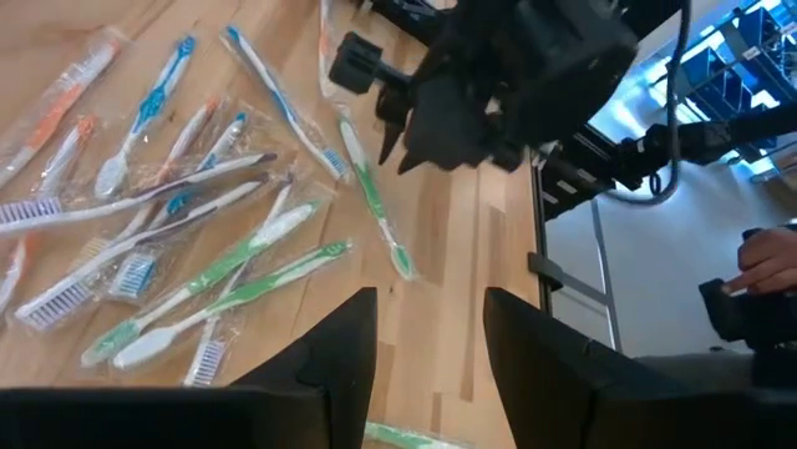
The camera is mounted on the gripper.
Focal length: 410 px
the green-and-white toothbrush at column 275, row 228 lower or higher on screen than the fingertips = higher
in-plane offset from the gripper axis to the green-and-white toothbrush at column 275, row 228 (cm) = left by 10.9, down by 5.3
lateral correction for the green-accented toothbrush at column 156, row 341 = left
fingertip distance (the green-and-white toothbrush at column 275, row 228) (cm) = 23.3
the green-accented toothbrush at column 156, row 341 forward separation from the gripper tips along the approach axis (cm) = 11.4
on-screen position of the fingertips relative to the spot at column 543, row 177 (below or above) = below
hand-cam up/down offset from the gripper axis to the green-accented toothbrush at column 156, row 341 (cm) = down by 9.6
